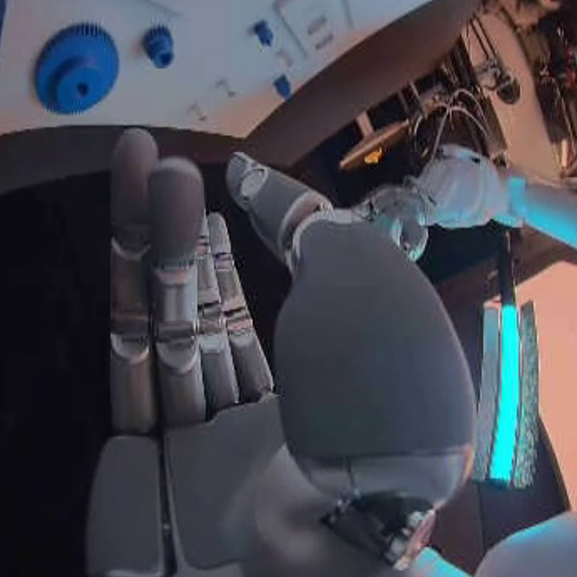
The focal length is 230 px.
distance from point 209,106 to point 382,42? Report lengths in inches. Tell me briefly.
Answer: Measured in 3D, the distance from point 209,106 to point 382,42 is 11.5 inches.
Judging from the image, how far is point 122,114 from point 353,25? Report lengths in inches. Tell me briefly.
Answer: The distance of point 122,114 from point 353,25 is about 11.2 inches.
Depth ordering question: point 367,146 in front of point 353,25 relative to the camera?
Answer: No
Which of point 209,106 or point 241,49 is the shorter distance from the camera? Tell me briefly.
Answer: Out of point 209,106 and point 241,49, closest to the camera is point 241,49.
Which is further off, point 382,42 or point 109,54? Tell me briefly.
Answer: Between point 109,54 and point 382,42, the one that lies farther from the camera is point 382,42.
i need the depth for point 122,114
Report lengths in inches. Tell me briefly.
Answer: The camera is separated from point 122,114 by 6.0 inches.
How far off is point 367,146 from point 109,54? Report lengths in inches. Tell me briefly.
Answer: The real-world distance between point 109,54 and point 367,146 is approximately 64.1 inches.
